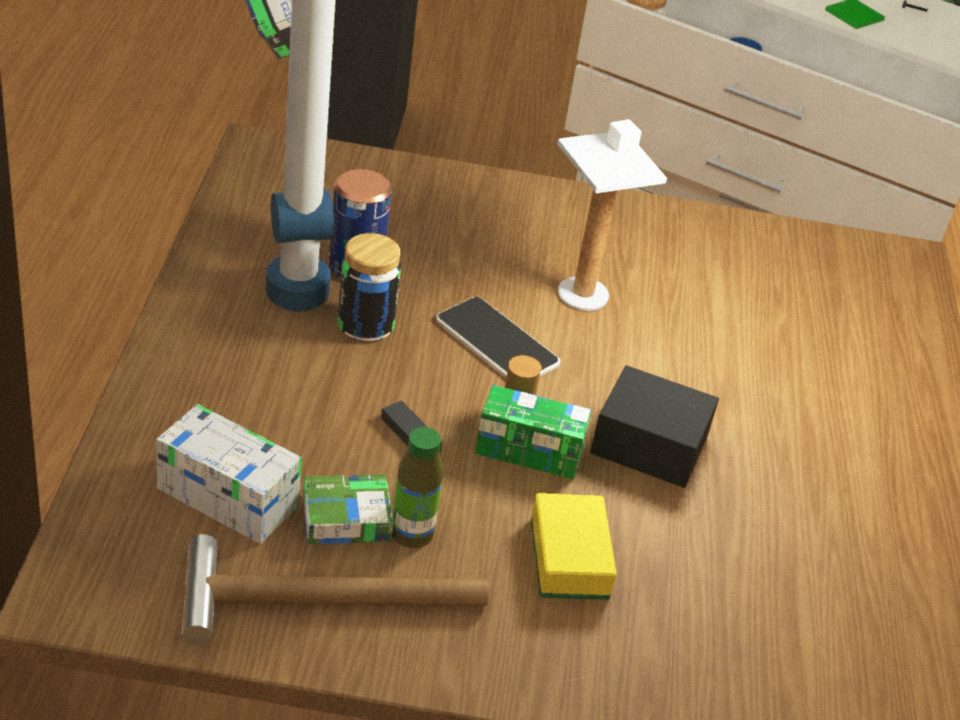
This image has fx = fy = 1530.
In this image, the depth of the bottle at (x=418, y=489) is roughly 4.8 feet.
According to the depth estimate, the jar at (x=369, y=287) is 5.5 feet from the camera.
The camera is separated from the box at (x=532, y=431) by 5.2 feet.
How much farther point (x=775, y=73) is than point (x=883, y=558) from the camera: 3.8 feet.
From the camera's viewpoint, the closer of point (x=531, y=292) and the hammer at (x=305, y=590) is the hammer at (x=305, y=590).
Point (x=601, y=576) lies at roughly 4.8 feet from the camera.
